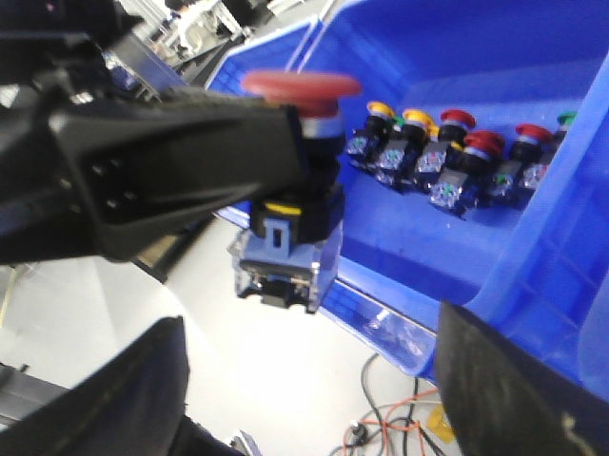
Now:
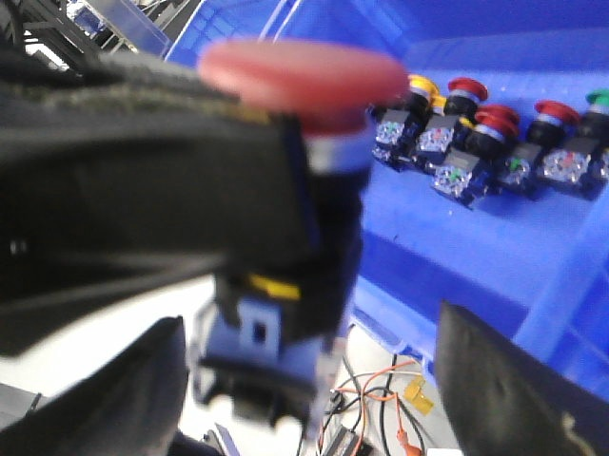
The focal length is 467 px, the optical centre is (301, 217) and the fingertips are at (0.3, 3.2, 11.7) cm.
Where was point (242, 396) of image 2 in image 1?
[266, 293]
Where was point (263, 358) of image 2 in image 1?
[279, 255]
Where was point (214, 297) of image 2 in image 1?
[248, 226]
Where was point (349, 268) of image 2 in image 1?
[333, 205]
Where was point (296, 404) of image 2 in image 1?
[301, 287]
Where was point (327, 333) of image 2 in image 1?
[320, 242]
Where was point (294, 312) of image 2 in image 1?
[298, 223]
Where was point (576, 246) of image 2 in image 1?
[522, 220]
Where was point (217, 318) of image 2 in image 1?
[251, 235]
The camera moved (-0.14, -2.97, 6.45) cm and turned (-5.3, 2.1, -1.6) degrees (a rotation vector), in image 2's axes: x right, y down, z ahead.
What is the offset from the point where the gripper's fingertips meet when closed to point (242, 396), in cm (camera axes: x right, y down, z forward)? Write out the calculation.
Match in image 1: (266, 293)
Lens distortion: small
Corrected for the turn = (266, 293) rotated by (5.3, -2.1, 1.6) degrees = (248, 248)
Disparity in y = 248 - 396 = -148 px
Pixels from centre = 248 - 217 = 31 px
Depth = (focal length * move down - pixels from centre * move ahead) / disparity = (467 * (-2.97) - 31 * 6.45) / (-148) = (-1386.99 - 199.95) / (-148) = -1586.94 / (-148) = 10.7 cm
Right of the camera = (x - centre x) * depth / focal length = (242 - 301) * 10.7 / 467 = -1.4 cm
Down from the camera = (y - centre y) * depth / focal length = (396 - 217) * 10.7 / 467 = 4.1 cm
Offset = (right, down, depth) - fingertips = (-1.4, 4.1, 10.7) - (0.3, 3.2, 11.7) = (-1.7, 0.9, -1.0) cm
Would closing now pinch that exact spot? yes
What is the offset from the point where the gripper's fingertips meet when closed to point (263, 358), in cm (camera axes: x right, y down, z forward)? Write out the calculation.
Match in image 1: (279, 255)
Lens distortion: small
Corrected for the turn = (279, 255) rotated by (5.3, -2.1, 1.6) degrees = (261, 211)
Disparity in y = 211 - 358 = -147 px
Pixels from centre = 211 - 217 = -6 px
Depth = (focal length * move down - pixels from centre * move ahead) / disparity = (467 * (-2.97) - (-6) * 6.45) / (-147) = (-1386.99 - (-38.7)) / (-147) = -1348.29 / (-147) = 9.2 cm
Right of the camera = (x - centre x) * depth / focal length = (263 - 301) * 9.2 / 467 = -0.7 cm
Down from the camera = (y - centre y) * depth / focal length = (358 - 217) * 9.2 / 467 = 2.8 cm
Offset = (right, down, depth) - fingertips = (-0.7, 2.8, 9.2) - (0.3, 3.2, 11.7) = (-1.0, -0.4, -2.5) cm
Would closing now pinch that exact spot? maybe
